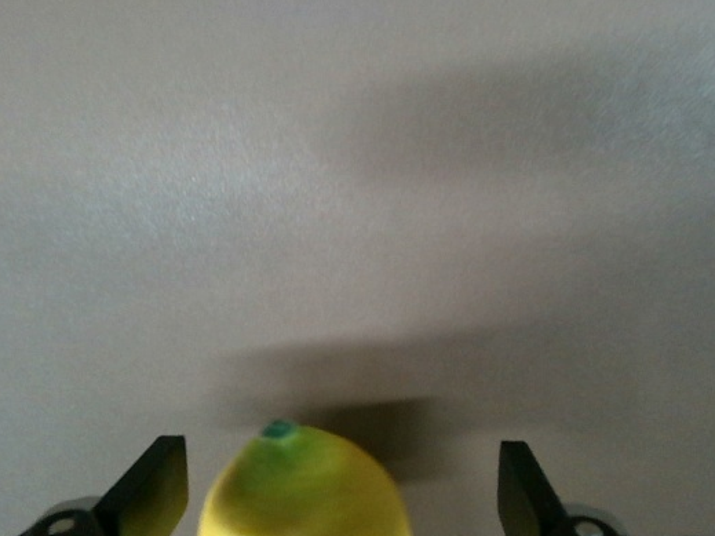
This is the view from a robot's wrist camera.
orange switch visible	No
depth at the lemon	12.4 cm
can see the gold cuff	No
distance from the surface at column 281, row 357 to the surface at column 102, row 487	8.4 cm
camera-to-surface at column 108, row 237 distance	17.6 cm
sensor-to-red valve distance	Red valve not visible
